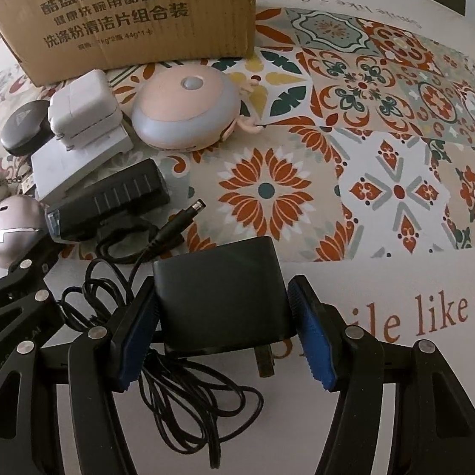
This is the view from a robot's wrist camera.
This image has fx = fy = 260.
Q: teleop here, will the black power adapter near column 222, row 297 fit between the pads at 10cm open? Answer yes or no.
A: yes
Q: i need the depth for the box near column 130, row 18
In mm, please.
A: about 145mm
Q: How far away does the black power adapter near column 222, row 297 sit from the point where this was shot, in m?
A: about 0.091m
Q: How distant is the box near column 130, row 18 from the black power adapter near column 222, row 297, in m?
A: about 0.196m
